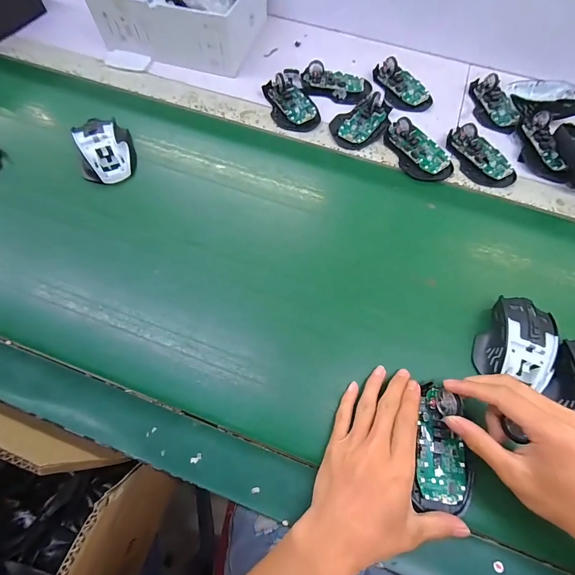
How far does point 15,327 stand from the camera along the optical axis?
35.3cm

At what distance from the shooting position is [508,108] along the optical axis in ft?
1.649

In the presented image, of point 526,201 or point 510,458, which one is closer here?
point 510,458

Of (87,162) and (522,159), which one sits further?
(522,159)

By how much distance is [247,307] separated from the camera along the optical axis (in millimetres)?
370

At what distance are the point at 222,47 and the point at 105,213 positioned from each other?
32.5cm

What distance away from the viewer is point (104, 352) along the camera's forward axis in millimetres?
343

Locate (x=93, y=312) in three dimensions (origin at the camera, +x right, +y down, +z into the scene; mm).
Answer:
(-220, 29, 358)

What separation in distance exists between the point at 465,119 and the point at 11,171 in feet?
2.249

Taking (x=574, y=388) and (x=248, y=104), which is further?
(x=248, y=104)

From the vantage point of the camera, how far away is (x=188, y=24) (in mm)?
476

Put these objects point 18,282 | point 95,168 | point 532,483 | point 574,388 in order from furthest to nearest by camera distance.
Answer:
1. point 95,168
2. point 18,282
3. point 574,388
4. point 532,483

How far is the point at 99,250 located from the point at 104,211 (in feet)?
0.187

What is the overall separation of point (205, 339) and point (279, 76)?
16.76 inches

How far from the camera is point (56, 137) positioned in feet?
1.462

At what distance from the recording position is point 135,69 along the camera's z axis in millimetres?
528

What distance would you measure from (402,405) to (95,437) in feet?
0.960

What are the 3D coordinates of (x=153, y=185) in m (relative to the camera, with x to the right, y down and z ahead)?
(-0.181, -0.137, 0.424)

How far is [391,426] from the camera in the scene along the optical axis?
28.5 centimetres

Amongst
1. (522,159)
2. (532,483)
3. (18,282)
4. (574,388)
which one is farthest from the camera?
(522,159)

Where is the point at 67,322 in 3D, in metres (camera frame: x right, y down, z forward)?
(-0.247, 0.039, 0.353)

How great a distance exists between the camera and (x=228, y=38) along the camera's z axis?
489mm

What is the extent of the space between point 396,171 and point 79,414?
487 mm
